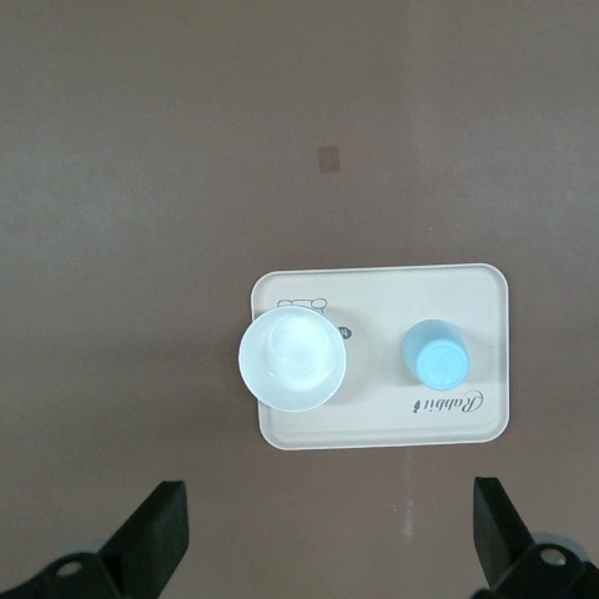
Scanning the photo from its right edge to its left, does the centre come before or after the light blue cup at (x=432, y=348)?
After
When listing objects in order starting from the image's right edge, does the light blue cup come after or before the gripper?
Before
